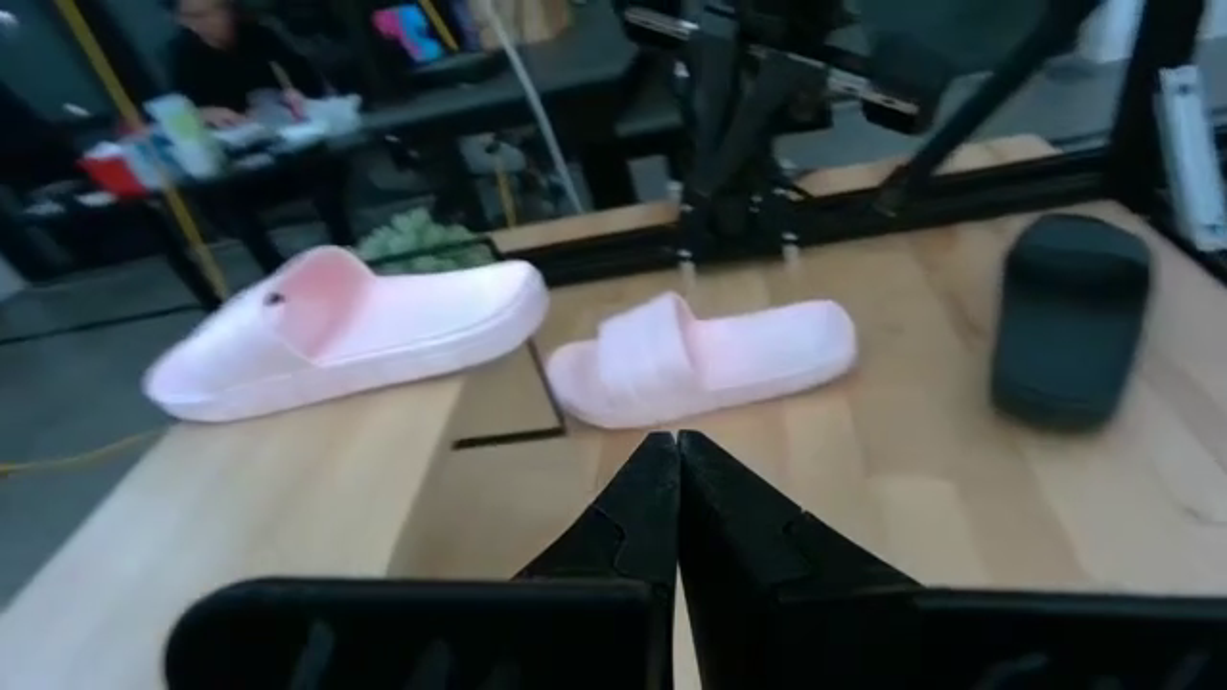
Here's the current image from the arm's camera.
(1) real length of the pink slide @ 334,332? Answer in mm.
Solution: I'd put the pink slide @ 334,332 at 242 mm.
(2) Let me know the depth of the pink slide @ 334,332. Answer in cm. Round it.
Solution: Roughly 36 cm.
